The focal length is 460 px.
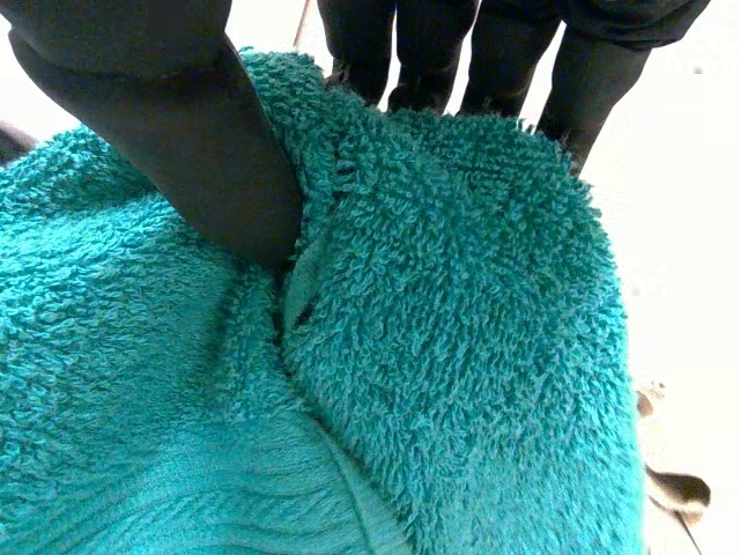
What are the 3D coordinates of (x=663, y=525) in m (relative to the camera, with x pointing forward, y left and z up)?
(0.366, -0.241, -0.204)

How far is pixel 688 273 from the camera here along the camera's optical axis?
21.11 inches

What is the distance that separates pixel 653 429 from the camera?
17.14 inches

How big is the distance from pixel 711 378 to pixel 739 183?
0.742 ft

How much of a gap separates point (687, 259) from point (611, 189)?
12.2 cm

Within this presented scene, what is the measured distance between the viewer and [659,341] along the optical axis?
55.8cm

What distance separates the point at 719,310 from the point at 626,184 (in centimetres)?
18.2

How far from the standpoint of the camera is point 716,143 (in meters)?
0.52

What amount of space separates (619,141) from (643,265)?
0.16 m

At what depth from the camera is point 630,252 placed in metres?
0.57

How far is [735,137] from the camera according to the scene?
19.86 inches

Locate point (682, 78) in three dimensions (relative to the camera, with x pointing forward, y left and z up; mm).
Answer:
(530, -373, 230)

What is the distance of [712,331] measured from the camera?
52.6cm

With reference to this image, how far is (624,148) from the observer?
569 mm

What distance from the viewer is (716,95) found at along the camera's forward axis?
1.684 feet

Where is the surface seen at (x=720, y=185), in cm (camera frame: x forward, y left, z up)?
(51.4, -40.5, 10.1)
